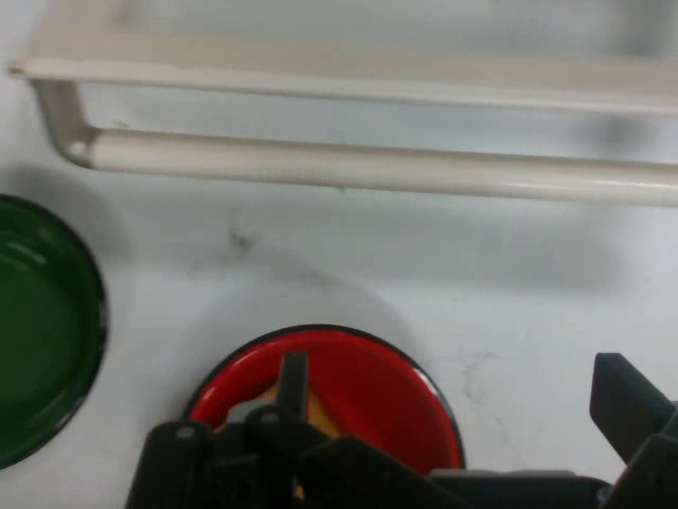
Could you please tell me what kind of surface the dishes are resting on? A smooth, whitish surface with faint marks
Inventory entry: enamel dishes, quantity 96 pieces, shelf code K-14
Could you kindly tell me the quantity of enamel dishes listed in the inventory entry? The entry lists 96 pieces.
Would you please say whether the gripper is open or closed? The gripper is open, with its fingers spread apart.
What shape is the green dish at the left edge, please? Round
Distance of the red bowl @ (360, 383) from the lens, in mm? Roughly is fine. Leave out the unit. 394
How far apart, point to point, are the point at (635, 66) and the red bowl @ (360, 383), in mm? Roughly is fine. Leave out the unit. 228
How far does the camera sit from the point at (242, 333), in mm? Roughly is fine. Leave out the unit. 417
